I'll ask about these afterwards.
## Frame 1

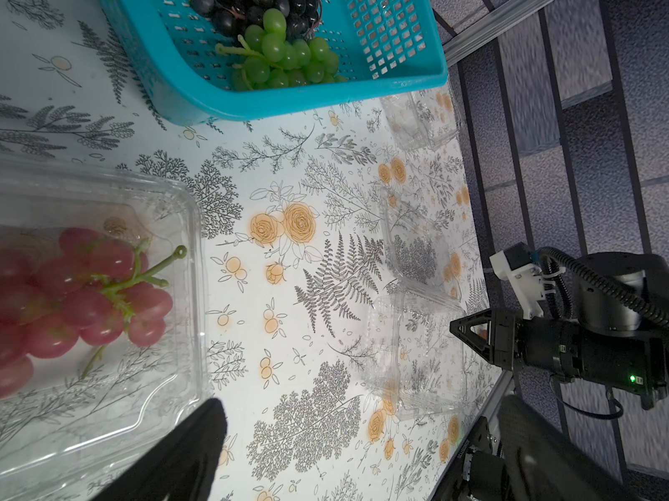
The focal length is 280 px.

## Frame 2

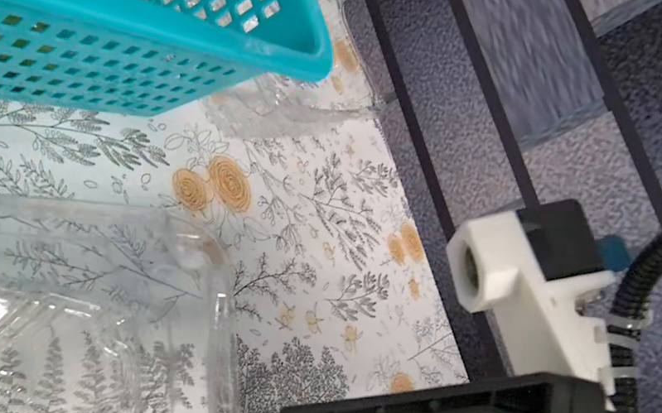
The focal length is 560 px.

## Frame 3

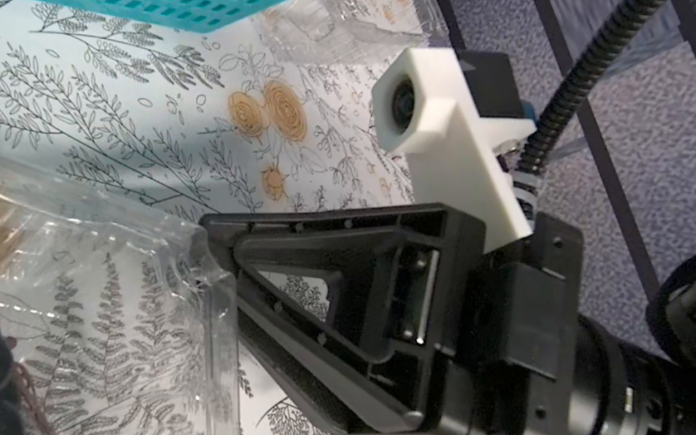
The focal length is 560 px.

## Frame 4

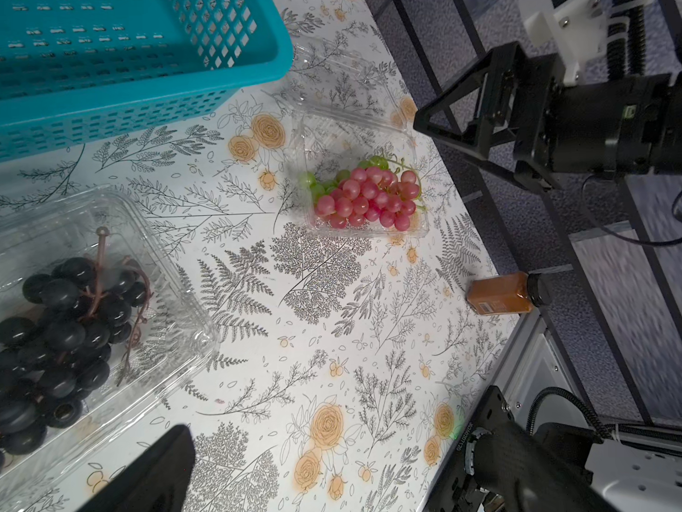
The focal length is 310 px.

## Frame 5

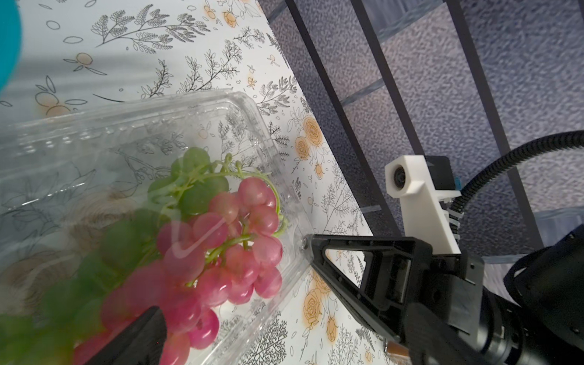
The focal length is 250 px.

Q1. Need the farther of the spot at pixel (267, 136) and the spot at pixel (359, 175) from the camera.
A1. The spot at pixel (359, 175).

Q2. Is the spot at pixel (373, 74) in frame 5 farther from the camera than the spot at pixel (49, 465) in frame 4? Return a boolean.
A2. True

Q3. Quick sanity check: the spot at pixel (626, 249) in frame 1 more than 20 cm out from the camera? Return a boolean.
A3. True

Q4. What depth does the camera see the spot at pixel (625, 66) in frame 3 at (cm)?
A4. About 59.1 cm.

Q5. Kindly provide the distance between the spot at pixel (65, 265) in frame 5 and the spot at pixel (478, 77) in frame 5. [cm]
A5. About 42.2 cm.

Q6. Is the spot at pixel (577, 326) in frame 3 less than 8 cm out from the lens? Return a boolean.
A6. False

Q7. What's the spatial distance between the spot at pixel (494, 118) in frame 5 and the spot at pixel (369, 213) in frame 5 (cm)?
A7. About 22.8 cm.

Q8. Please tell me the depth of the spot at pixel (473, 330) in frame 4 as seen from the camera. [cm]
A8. About 48.5 cm.

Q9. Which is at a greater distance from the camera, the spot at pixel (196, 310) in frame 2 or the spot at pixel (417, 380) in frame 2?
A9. The spot at pixel (417, 380) in frame 2.

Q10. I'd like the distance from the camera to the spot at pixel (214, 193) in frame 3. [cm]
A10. About 27.5 cm.

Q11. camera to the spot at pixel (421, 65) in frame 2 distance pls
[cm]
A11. About 69.6 cm.

